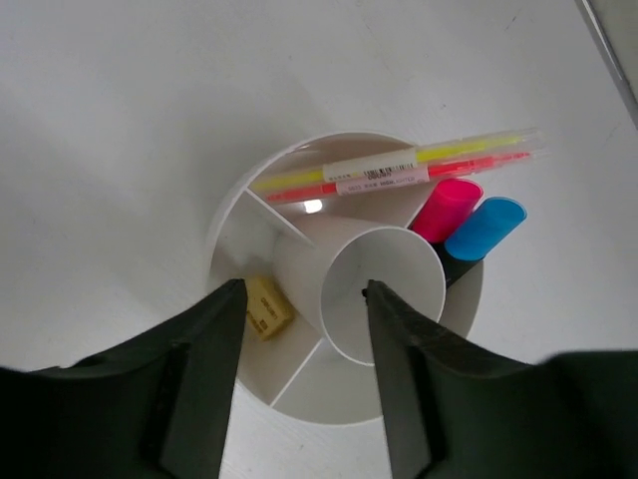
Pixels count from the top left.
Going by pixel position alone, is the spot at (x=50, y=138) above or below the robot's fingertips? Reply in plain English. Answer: In the image, the spot at (x=50, y=138) is above the robot's fingertips.
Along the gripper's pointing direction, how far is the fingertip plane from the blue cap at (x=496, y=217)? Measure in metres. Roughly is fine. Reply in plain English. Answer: Only counting the approach direction, the blue cap at (x=496, y=217) is forward of the fingertip plane by 0.04 m.
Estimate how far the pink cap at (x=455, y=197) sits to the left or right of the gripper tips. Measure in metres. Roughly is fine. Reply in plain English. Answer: The lateral shift required before the jaws line up with the pink cap at (x=455, y=197) is 0.07 m right.
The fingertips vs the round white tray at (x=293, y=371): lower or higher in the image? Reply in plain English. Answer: In the image, the fingertips appear higher than the round white tray at (x=293, y=371).
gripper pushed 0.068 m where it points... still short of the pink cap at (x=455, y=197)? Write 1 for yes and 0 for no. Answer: 0
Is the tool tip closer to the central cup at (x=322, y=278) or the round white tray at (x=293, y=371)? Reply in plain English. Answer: Of the central cup and the round white tray, the manipulator's fingertips sit nearer to the central cup.
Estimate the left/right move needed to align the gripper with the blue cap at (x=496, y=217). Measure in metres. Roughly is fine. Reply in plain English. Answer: The side-to-side move that centers the gripper on the blue cap at (x=496, y=217) is 0.09 m right.
